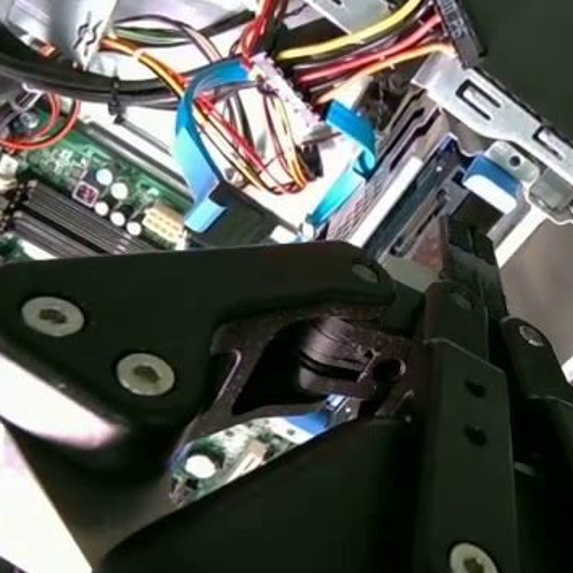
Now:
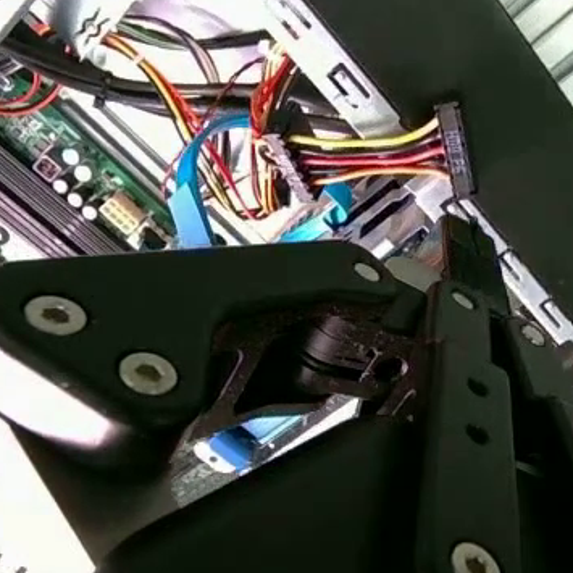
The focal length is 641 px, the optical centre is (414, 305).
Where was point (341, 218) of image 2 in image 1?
[370, 163]
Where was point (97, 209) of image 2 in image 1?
[140, 223]
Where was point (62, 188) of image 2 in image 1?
[103, 210]
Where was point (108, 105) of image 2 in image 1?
[129, 118]
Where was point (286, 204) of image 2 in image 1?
[318, 172]
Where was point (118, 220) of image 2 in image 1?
[163, 229]
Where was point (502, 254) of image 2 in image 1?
[537, 133]
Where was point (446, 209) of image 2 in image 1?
[463, 96]
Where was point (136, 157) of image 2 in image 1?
[166, 164]
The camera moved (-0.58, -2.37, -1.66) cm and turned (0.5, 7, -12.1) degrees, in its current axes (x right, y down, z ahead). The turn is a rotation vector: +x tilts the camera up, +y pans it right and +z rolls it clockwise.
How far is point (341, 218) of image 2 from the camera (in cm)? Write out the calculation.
In image 1: (370, 163)
Lens distortion: small
Without the rotation = (370, 163) rotated by (-0.5, -7, 12.1) degrees = (322, 153)
Disparity in y = 153 − 218 = -65 px
Pixels from centre = 153 − 305 = -152 px
Depth = (focal length × move down − pixels from centre × move ahead) ÷ disparity = (641 × (-2.37) − (-152) × (-1.66)) ÷ (-65) = (-1519.17 − 252.32) ÷ (-65) = -1771.49 ÷ (-65) = 27.3 cm
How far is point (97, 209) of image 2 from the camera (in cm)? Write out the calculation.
In image 1: (140, 223)
Lens distortion: small
Without the rotation = (140, 223) rotated by (-0.5, -7, 12.1) degrees = (68, 156)
Disparity in y = 156 − 209 = -53 px
Pixels from centre = 156 − 305 = -149 px
Depth = (focal length × move down − pixels from centre × move ahead) ÷ disparity = (641 × (-2.37) − (-149) × (-1.66)) ÷ (-53) = (-1519.17 − 247.34) ÷ (-53) = -1766.51 ÷ (-53) = 33.3 cm
